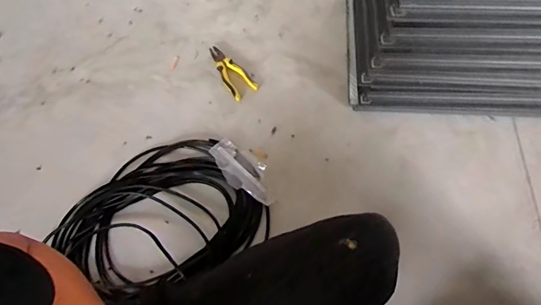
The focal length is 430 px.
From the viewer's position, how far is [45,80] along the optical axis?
1.200 meters

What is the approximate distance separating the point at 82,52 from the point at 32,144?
1.013 feet

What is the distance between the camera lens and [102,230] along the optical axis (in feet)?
3.364

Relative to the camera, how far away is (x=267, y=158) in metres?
1.118

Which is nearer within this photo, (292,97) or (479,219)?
(479,219)

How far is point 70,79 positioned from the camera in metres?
1.201

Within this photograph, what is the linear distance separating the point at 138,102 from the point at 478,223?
0.911 meters

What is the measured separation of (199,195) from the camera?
1.062 m

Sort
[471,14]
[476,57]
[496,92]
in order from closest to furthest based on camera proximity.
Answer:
[471,14] < [476,57] < [496,92]

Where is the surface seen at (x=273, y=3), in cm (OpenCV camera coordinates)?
(1.1, -46.3, 133.8)

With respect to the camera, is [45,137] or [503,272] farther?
[45,137]

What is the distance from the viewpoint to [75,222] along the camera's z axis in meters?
1.020

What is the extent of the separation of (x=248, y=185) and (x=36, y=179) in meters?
0.527

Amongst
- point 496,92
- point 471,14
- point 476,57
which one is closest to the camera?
point 471,14

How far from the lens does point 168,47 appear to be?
4.151 ft

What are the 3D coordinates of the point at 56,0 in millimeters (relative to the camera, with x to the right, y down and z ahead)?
(-659, -466, 1326)

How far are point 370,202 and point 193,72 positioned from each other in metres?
0.605

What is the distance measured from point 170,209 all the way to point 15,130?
46.4 cm

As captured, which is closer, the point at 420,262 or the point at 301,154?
the point at 420,262

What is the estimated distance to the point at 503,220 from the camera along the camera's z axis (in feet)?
3.348

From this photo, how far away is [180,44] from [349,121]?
0.547 meters

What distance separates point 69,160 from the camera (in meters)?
1.096

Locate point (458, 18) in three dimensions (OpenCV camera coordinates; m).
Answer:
(0.371, -0.265, 0.852)
